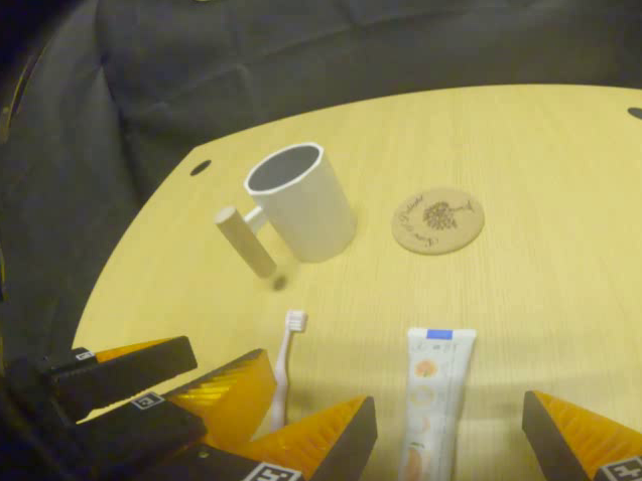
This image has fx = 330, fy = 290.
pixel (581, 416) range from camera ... 8.0 centimetres.
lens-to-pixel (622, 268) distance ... 18.3 centimetres.
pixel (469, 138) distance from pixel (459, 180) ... 10.9 centimetres.
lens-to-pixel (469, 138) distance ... 39.2 centimetres.
